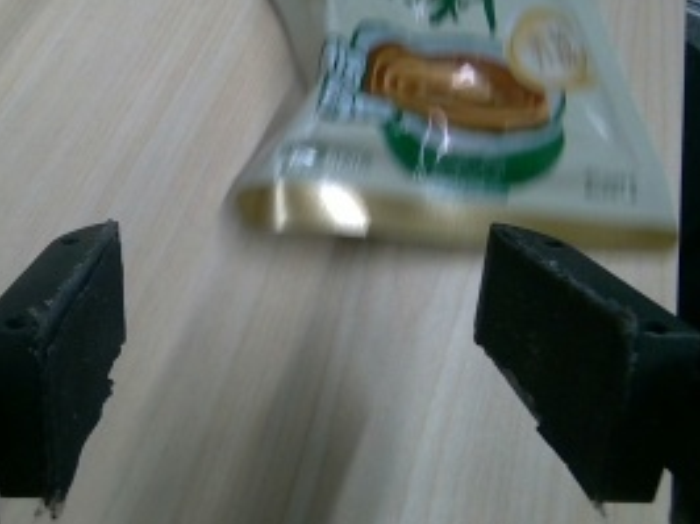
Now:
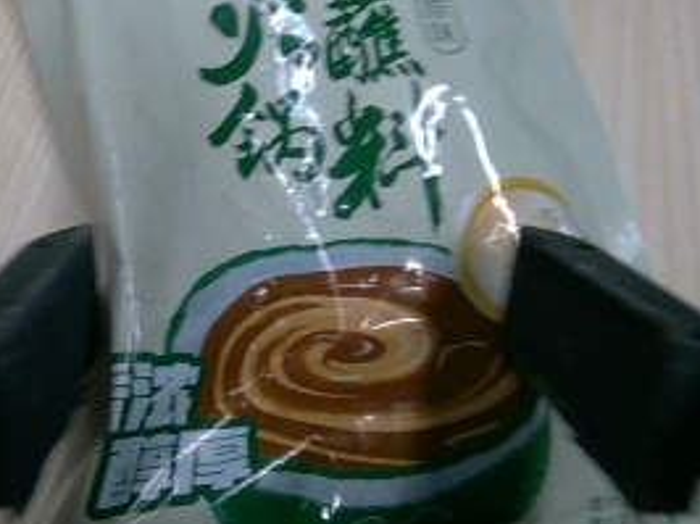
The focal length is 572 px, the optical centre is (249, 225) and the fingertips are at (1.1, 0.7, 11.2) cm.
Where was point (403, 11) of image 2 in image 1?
out of view
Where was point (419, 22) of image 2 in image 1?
out of view
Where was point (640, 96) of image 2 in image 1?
[632, 19]
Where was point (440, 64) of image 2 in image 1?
out of view
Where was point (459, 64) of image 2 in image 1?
out of view
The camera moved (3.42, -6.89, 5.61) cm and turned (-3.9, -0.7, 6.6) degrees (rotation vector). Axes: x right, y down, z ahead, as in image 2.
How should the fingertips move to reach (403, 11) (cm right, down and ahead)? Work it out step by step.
Same point in image 1: out of view, so can't triangulate
Depth by eye ≈ 12.0 cm
Right of the camera = (x - centre x) × depth / focal length = (403 - 249) × 12.0 / 572 = 3.2 cm
Down from the camera = (y - centre y) × depth / focal length = (11 - 225) × 12.0 / 572 = -4.5 cm
Offset = (right, down, depth) - fingertips = (3.2, -4.5, 12.0) - (1.1, 0.7, 11.2) = (2.1, -5.2, 0.8) cm
Would the fingertips close on that exact spot? no
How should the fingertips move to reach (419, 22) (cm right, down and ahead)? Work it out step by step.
Same point in image 1: out of view, so can't triangulate
Depth by eye ≈ 12.0 cm
Right of the camera = (x - centre x) × depth / focal length = (419 - 249) × 12.0 / 572 = 3.6 cm
Down from the camera = (y - centre y) × depth / focal length = (22 - 225) × 12.0 / 572 = -4.3 cm
Offset = (right, down, depth) - fingertips = (3.6, -4.3, 12.0) - (1.1, 0.7, 11.2) = (2.5, -5.0, 0.8) cm
Would the fingertips close on that exact spot? no
